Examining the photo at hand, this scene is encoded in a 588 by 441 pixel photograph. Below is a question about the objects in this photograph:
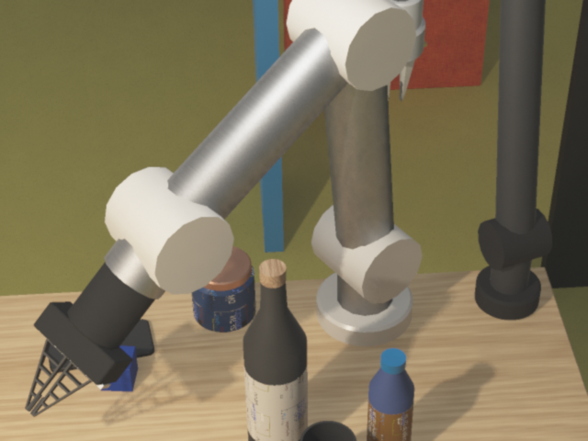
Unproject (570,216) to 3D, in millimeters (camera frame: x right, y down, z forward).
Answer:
(619, -9, 2698)

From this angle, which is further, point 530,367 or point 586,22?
point 586,22

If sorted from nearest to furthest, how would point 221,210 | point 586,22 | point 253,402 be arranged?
point 221,210 → point 253,402 → point 586,22

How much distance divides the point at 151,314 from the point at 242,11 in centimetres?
229.1

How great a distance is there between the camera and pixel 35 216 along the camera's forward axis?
3.07m

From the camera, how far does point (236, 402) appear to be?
1.59 m

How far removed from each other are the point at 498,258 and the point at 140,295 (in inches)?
21.07

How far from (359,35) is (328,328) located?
1.625 ft

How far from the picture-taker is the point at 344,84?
1385mm

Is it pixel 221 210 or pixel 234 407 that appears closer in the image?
pixel 221 210

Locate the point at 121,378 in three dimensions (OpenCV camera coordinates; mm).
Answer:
(-228, 208, 1591)

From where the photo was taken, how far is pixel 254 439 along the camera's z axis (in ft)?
4.90

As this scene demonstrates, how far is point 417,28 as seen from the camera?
179.0cm

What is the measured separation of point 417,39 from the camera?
1796 mm

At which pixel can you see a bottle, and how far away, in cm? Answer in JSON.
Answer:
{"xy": [275, 364], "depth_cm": 138.8}

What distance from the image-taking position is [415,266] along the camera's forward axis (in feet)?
5.35

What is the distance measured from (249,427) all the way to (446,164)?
1.84 meters

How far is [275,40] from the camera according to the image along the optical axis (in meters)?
2.57
